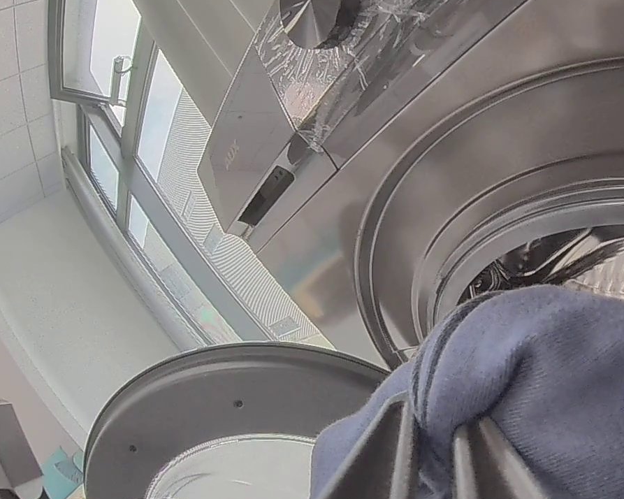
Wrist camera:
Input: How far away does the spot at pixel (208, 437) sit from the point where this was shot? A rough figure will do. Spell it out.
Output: three hundred forty-four millimetres
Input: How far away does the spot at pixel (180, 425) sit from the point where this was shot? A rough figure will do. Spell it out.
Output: three hundred forty-four millimetres
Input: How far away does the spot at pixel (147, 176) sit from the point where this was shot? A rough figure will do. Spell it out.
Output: two thousand seven hundred sixty millimetres
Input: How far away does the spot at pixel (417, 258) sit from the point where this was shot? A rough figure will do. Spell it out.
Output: two hundred seventy-one millimetres
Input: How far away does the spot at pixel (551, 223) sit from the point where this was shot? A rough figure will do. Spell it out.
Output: one hundred seventy-one millimetres
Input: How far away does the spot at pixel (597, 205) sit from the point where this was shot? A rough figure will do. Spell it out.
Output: one hundred forty-seven millimetres
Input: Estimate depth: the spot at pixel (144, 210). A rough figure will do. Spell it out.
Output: two thousand seven hundred sixty-one millimetres
